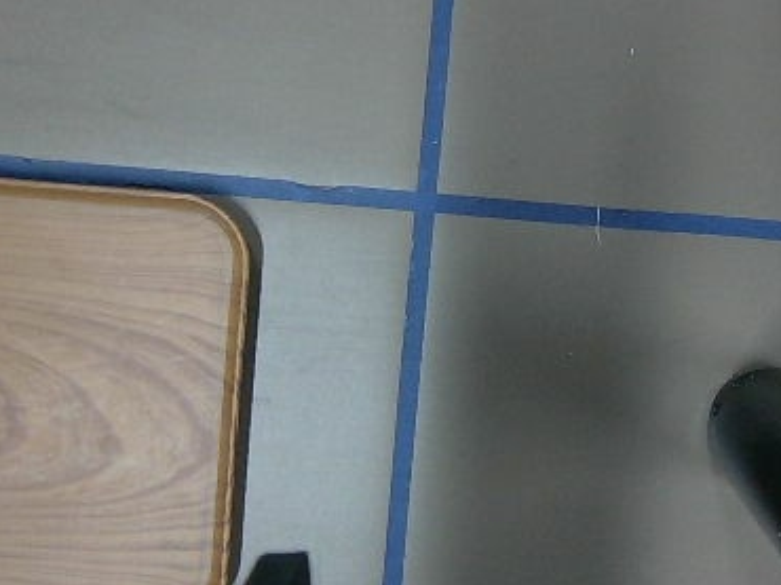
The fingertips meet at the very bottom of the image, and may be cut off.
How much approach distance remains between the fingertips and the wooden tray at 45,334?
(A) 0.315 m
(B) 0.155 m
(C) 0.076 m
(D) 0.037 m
(A)
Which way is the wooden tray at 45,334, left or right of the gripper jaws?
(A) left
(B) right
(A)
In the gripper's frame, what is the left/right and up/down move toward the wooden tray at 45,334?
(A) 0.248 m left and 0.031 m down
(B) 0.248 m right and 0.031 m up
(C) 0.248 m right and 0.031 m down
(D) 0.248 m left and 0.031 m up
(A)
